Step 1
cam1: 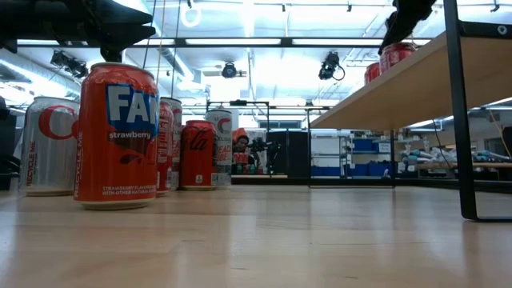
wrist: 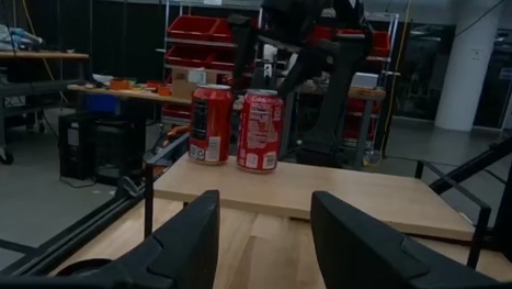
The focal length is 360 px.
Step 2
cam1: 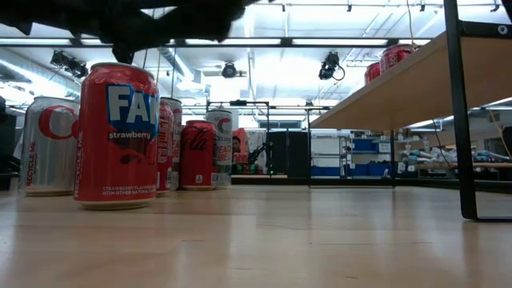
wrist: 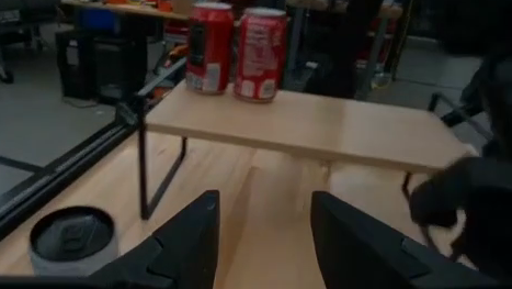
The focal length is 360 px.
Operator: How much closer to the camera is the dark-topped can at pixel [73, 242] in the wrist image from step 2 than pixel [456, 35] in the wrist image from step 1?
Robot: 4.70 m
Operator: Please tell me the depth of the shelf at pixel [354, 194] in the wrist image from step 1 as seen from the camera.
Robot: 0.51 m
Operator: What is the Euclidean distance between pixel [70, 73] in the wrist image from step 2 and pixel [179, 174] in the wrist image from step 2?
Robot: 2.74 m
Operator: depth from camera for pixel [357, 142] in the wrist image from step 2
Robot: 0.44 m
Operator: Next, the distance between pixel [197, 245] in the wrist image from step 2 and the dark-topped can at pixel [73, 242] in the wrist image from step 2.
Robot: 0.19 m
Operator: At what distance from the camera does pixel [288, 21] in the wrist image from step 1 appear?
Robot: 0.52 m
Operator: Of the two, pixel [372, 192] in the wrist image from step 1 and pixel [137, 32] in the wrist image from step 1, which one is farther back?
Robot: pixel [137, 32] in the wrist image from step 1
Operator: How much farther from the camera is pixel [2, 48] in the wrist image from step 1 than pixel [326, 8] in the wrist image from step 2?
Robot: 0.66 m
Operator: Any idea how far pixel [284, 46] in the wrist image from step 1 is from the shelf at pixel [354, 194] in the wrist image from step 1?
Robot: 0.24 m
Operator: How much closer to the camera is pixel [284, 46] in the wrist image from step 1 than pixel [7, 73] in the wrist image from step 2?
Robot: 2.52 m
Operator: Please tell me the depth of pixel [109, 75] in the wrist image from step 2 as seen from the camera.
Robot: 2.85 m
